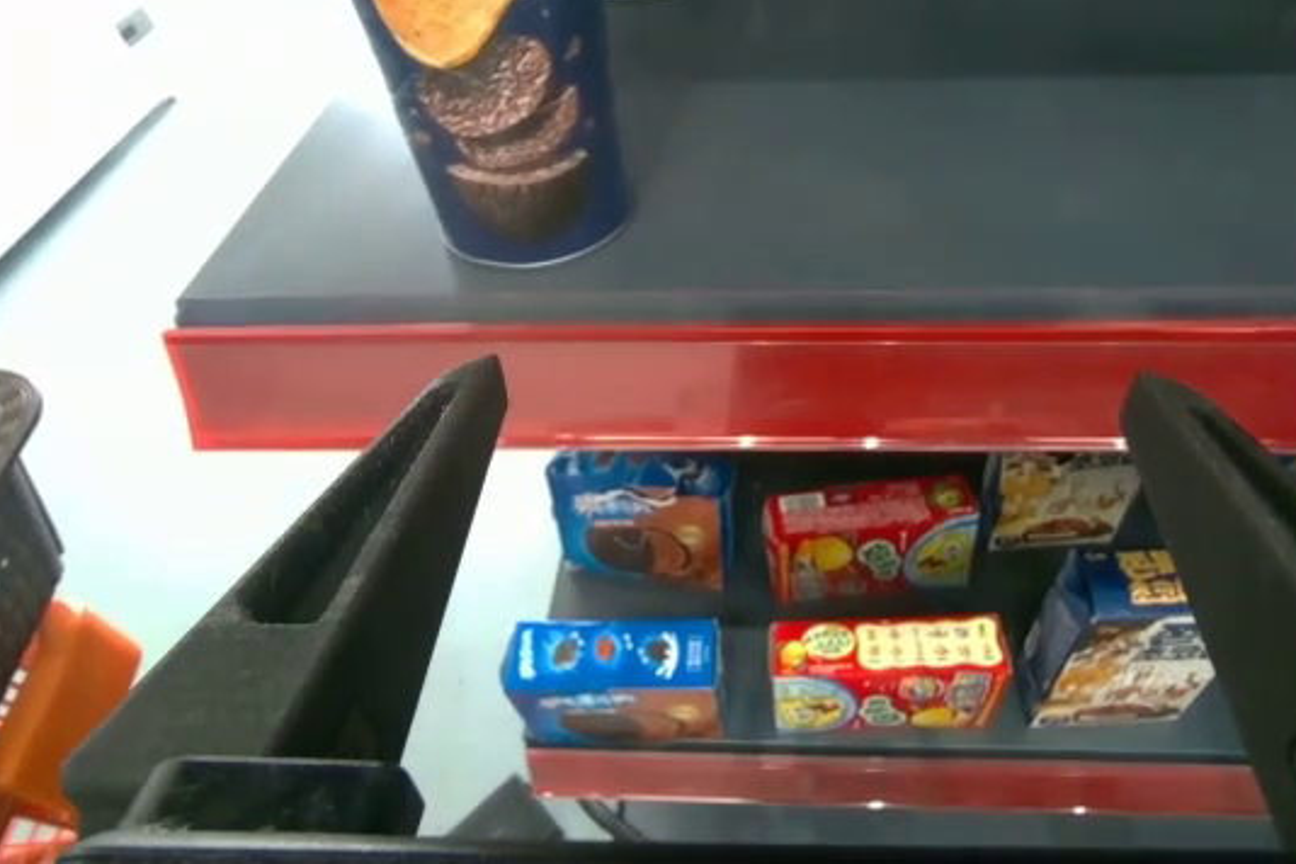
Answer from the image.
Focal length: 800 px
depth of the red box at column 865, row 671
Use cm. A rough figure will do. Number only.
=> 47
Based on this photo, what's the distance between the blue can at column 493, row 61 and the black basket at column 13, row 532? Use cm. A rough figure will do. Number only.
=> 25
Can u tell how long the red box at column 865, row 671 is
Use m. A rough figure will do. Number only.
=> 0.14
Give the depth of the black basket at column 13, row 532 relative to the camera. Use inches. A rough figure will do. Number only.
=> 11
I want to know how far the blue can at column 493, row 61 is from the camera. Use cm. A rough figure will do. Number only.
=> 20
